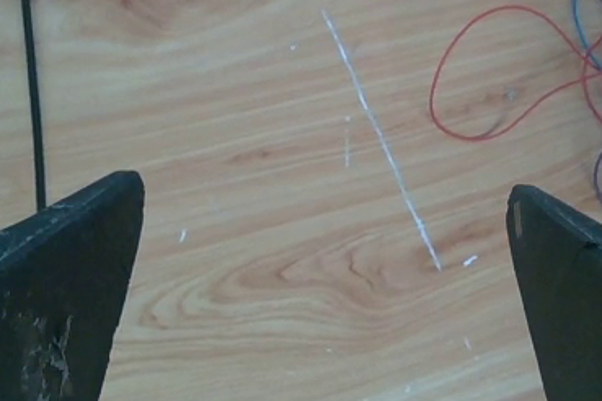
Q1. how far is the thin white scrap located at 345,57 in front of gripper along the direction its pointing
Roughly is fine.
A1. 19 cm.

